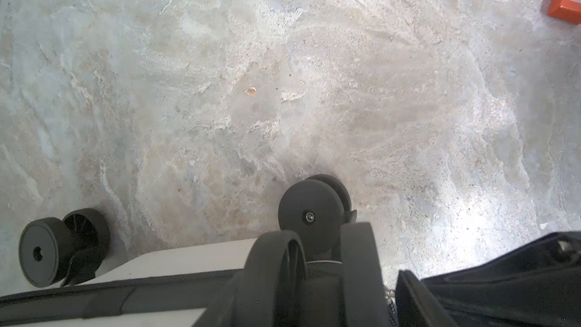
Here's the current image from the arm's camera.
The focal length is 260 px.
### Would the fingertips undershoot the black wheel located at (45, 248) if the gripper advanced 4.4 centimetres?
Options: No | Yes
Yes

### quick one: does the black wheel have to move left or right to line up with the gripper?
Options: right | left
right

